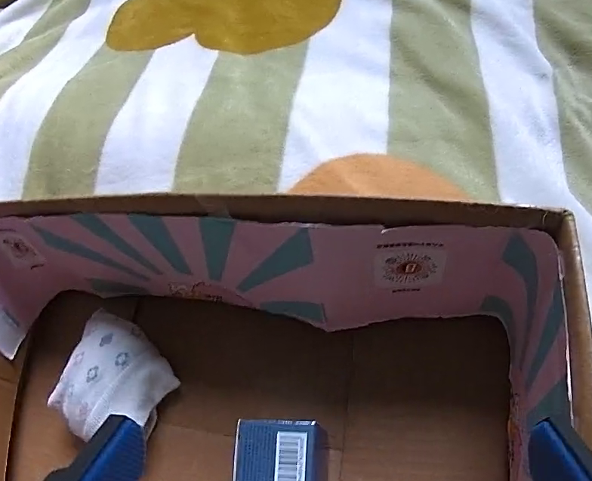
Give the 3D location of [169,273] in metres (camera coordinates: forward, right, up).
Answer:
(0.225, -0.063, -0.016)

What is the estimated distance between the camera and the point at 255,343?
0.796ft

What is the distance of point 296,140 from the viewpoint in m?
0.27

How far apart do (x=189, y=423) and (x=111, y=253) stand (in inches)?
3.87

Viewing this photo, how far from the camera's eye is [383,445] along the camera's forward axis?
208 millimetres

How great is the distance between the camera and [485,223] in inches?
6.33

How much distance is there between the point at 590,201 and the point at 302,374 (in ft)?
0.65

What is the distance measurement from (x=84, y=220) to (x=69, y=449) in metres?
0.14

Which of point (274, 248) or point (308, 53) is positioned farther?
point (308, 53)

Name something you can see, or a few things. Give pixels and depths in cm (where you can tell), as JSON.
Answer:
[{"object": "open cardboard box", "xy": [255, 213], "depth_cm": 17.7}, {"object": "small blue carton", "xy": [280, 459]}]

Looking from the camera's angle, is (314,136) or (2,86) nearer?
(314,136)

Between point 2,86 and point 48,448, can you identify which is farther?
point 2,86

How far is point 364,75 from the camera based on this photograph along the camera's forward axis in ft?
0.97

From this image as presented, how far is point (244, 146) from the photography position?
0.27m

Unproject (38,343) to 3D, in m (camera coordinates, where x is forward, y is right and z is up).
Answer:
(0.265, -0.169, -0.063)

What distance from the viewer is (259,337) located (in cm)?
24.3

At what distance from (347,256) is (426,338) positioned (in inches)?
2.81

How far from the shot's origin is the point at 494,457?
0.19 meters
